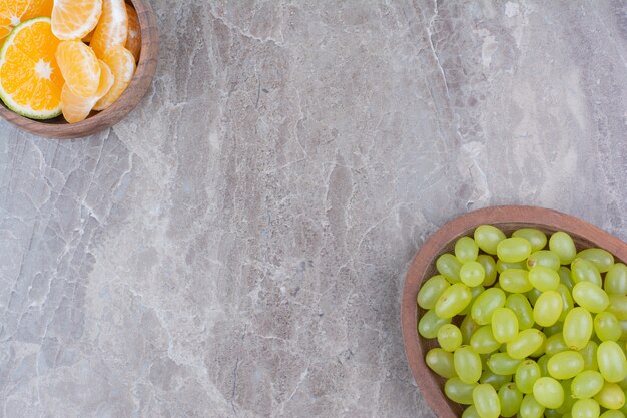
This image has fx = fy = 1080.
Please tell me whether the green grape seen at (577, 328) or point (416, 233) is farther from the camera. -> Point (416, 233) is deeper.
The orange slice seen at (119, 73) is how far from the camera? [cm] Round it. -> Depth: 62 cm.
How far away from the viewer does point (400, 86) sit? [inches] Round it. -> Depth: 26 in.
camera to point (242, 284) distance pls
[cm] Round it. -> It's 65 cm away.
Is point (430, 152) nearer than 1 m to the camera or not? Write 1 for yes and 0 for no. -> 1
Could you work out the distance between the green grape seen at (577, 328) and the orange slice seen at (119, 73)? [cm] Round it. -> I'd say 29 cm.
